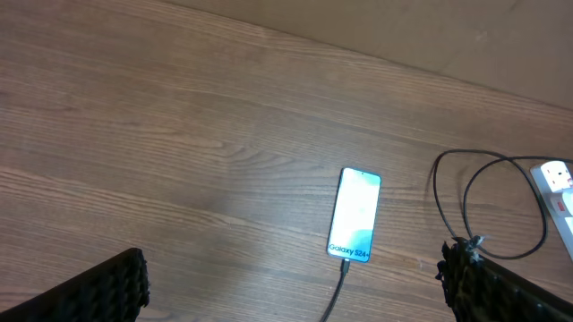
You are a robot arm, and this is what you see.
Input: Depth to the phone, please.
a: 293 millimeters
b: 1494 millimeters
c: 504 millimeters
d: 868 millimeters
Output: c
Input: For a two-finger grasp, how wide is the phone?
a: 19 millimeters
b: 75 millimeters
c: 37 millimeters
Output: b
Input: Sanity check: how long is the phone really?
a: 391 millimeters
b: 99 millimeters
c: 248 millimeters
d: 157 millimeters
Output: d
